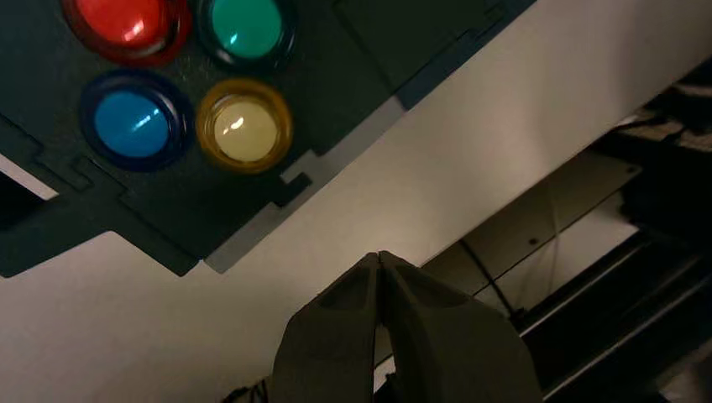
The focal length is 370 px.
I need to know which is nearer the camera, the surface at (x=479, y=65) or the surface at (x=129, y=43).
The surface at (x=129, y=43).
From the camera's point of view, which is nearer: the surface at (x=310, y=287) or the surface at (x=21, y=248)?
The surface at (x=21, y=248).
between the surface at (x=24, y=121) and the surface at (x=536, y=256) which is further from camera
The surface at (x=536, y=256).
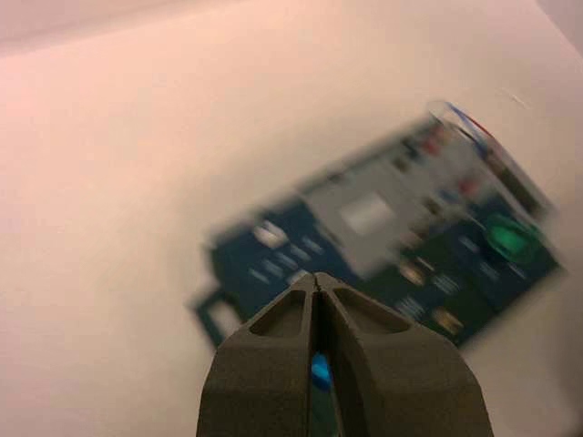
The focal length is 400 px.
I need to know which is nearer the camera, the surface at (x=294, y=362) or the surface at (x=125, y=311).
The surface at (x=294, y=362).
From the camera's point of view, which is nearer: the surface at (x=421, y=75) or the surface at (x=425, y=260)?
The surface at (x=425, y=260).
